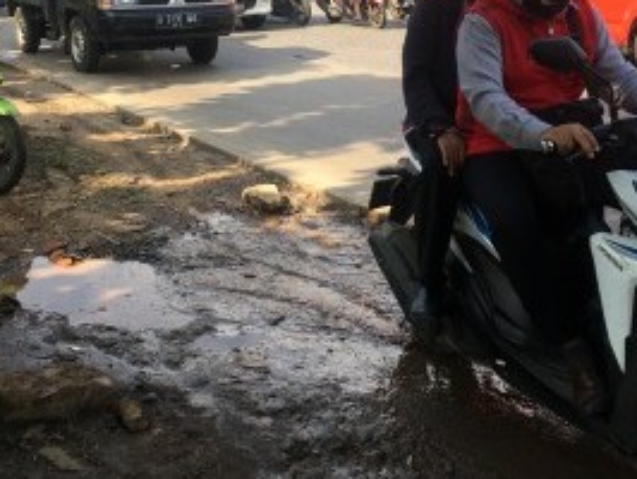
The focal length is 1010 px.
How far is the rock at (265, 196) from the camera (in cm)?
615.8
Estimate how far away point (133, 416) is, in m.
3.504
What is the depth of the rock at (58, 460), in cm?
327.0
